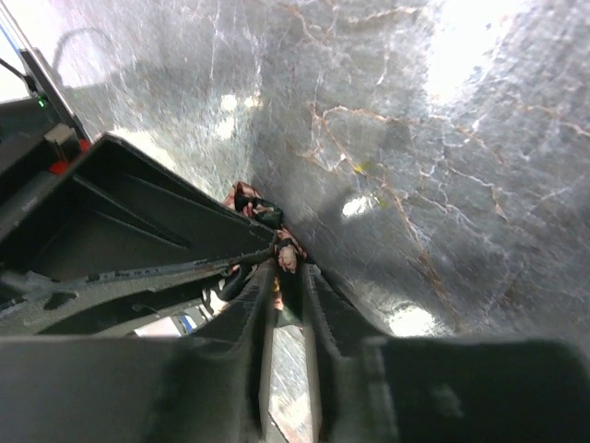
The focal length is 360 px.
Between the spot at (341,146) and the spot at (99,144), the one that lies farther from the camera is the spot at (99,144).
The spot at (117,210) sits 13.5cm from the camera.
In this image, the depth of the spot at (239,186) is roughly 16.9cm.
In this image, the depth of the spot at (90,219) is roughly 13.5cm.
